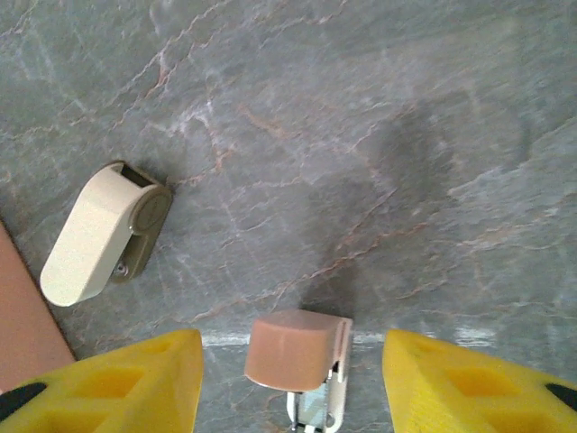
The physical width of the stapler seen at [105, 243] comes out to 4.4 cm.
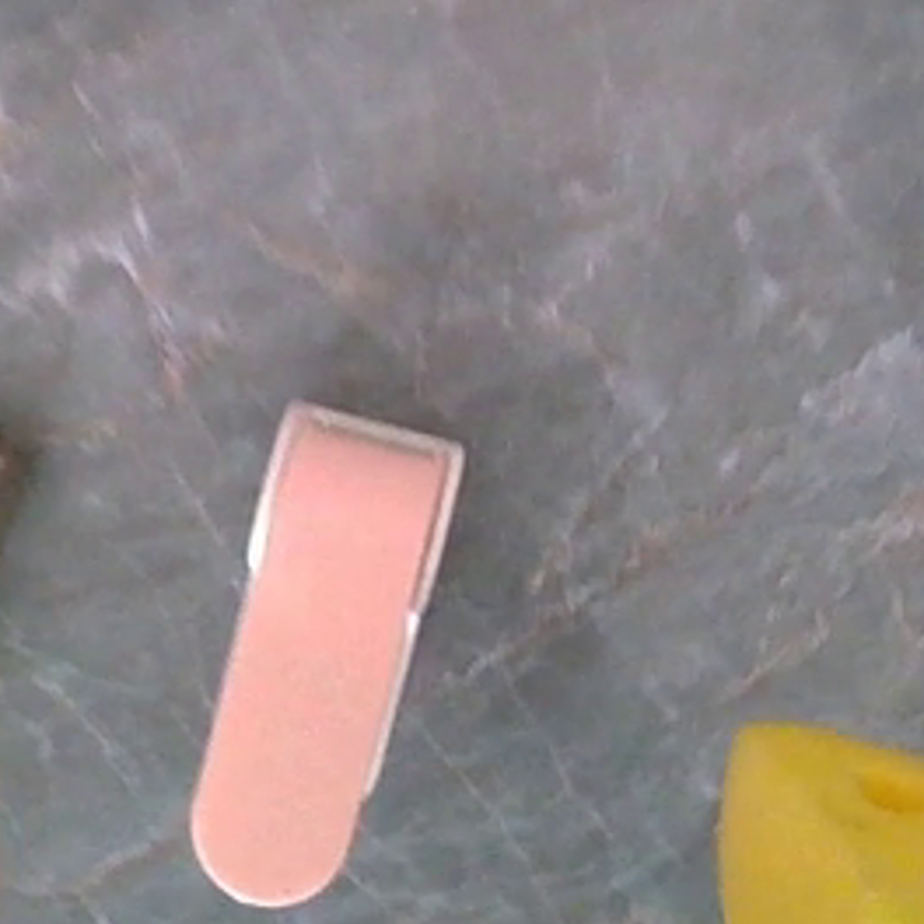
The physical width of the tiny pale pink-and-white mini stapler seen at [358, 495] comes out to 2.3 cm.
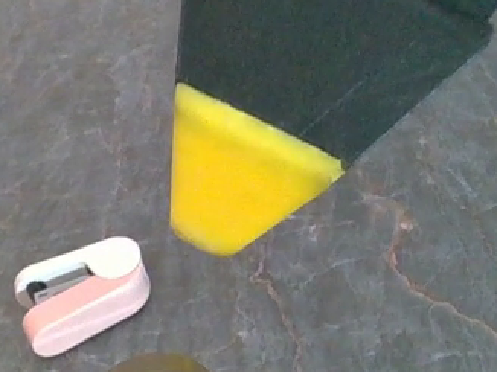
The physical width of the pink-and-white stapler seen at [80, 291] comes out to 4.2 cm.
